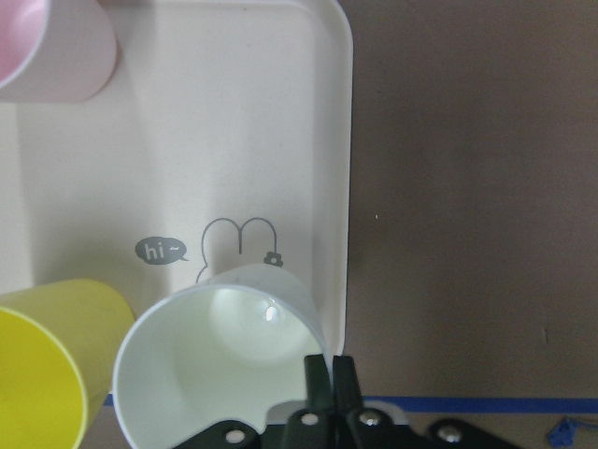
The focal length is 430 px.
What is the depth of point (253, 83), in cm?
22.9
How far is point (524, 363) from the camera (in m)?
0.255
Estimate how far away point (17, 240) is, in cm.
24.0
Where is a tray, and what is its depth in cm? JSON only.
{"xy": [202, 167], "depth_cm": 23.5}
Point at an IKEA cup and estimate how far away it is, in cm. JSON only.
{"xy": [215, 354], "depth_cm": 21.5}
